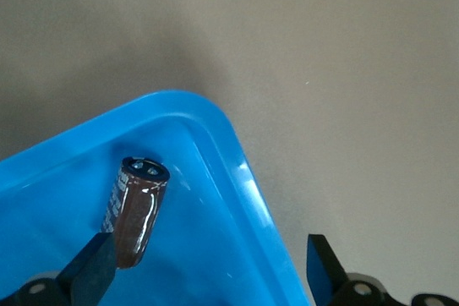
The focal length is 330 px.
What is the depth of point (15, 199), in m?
0.193
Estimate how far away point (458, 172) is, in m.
0.272
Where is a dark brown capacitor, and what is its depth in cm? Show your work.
Pixel: (140, 183)
Opposite edges: (108, 204), (155, 220)
Span in pixels = √((155 − 108)² + (220 − 204)²) = 50 px
Real span ≈ 2.9 cm
Depth = focal length × real span / span in pixels = 330 × 2.9 / 50 = 19.1 cm
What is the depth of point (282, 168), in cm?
23.2
